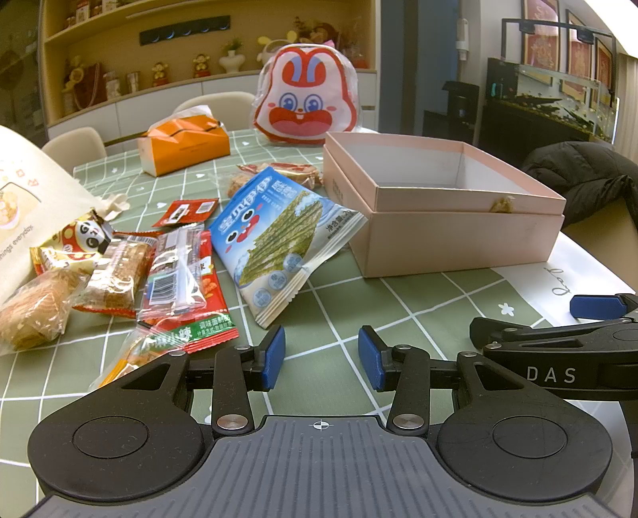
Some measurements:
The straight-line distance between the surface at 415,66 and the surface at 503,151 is 143.0 cm.
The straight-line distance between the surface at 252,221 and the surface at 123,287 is 11.1 cm.
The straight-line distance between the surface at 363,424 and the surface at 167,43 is 172.4 cm.
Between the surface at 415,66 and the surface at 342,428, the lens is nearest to the surface at 342,428.
